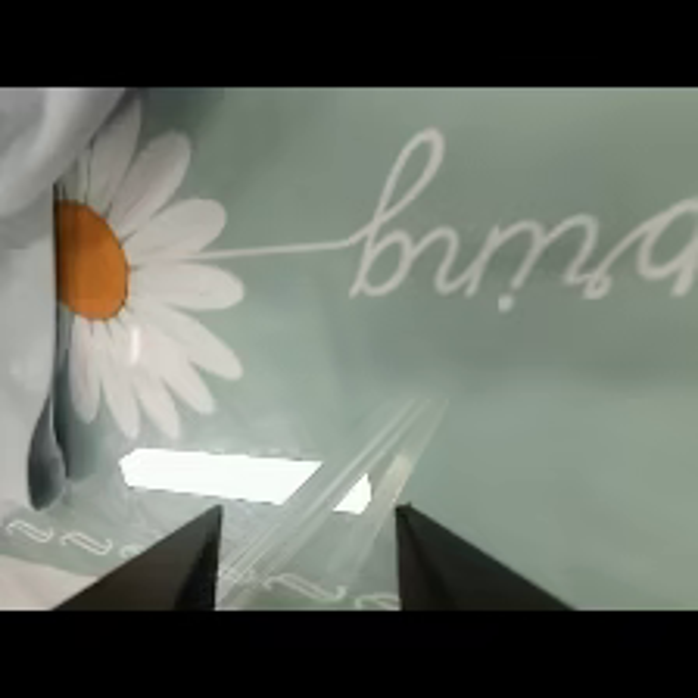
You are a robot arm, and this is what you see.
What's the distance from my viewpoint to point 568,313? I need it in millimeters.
About 170 mm.
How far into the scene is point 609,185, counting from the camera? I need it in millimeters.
About 156 mm.
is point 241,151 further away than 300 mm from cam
No.
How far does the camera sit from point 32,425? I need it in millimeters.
About 285 mm.
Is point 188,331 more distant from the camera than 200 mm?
Yes.
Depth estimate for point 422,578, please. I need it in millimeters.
About 167 mm.
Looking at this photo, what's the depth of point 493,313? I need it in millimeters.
About 181 mm.
